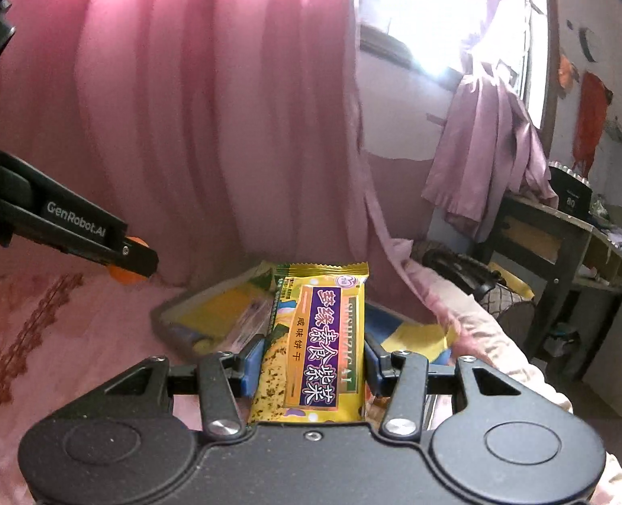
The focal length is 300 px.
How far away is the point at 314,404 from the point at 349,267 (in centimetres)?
7.9

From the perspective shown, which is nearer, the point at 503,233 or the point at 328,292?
the point at 328,292

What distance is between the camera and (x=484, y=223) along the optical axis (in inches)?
30.05

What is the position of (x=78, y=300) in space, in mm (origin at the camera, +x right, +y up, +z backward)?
(-354, -68, -353)

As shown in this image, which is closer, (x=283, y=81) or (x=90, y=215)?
(x=90, y=215)

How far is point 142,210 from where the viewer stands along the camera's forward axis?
49.8 centimetres

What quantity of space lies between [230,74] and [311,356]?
482mm

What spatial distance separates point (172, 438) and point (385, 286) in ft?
1.646

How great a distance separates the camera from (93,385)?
0.792ft

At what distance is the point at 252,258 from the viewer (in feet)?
1.882

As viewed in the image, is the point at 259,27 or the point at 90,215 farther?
the point at 259,27

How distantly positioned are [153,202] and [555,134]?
4.493 ft

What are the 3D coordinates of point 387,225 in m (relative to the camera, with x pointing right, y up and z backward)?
(0.201, 0.071, -0.771)

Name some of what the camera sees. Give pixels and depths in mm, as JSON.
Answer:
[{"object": "bedspread", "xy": [79, 332], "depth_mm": 301}, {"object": "yellow-green foil biscuit packet", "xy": [316, 344], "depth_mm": 126}]

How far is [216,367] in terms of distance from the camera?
8.4cm

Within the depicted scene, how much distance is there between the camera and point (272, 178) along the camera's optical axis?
1.734 feet

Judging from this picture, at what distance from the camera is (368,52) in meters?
0.594

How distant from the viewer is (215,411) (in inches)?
2.37
